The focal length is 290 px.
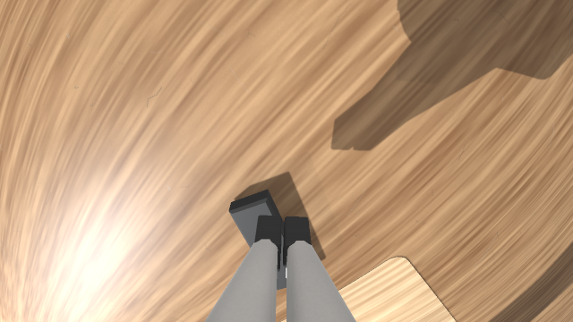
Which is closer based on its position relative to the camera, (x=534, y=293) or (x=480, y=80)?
(x=480, y=80)

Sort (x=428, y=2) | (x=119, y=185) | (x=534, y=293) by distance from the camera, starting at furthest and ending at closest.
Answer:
(x=534, y=293), (x=119, y=185), (x=428, y=2)

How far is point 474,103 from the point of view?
0.14 metres

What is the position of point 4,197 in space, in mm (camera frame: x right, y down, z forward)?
(-229, 29, 155)

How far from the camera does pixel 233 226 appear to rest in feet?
0.54

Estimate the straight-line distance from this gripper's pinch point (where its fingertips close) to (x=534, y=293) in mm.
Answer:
321

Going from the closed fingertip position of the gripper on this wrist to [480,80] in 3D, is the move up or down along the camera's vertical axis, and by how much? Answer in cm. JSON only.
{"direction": "up", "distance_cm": 7.5}

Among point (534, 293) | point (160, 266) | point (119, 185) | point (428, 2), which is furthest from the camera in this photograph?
point (534, 293)

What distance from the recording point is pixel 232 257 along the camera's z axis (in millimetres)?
172

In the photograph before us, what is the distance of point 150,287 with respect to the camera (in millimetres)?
184

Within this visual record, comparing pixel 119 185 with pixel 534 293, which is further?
pixel 534 293

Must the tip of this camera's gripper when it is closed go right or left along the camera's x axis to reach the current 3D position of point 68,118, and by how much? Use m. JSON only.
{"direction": "left", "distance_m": 0.126}

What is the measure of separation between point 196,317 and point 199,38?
0.642 feet

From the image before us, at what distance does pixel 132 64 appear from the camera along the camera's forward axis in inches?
5.00

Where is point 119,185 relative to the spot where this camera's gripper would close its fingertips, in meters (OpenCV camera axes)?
(-0.097, -0.015, 0.029)

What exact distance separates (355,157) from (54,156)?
0.605 ft

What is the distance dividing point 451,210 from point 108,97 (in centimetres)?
21.4

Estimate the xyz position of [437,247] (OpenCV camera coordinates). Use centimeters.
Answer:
(10.4, 6.0, 17.6)

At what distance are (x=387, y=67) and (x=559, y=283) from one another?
0.36 m

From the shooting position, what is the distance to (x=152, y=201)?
156 mm

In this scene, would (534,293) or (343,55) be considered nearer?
(343,55)

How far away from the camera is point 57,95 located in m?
0.13

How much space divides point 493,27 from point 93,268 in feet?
1.03

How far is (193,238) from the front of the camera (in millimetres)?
167

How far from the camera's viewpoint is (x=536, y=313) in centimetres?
23.8

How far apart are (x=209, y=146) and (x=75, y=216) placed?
115 mm

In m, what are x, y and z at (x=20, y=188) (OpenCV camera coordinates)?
(-0.199, 0.020, 0.152)
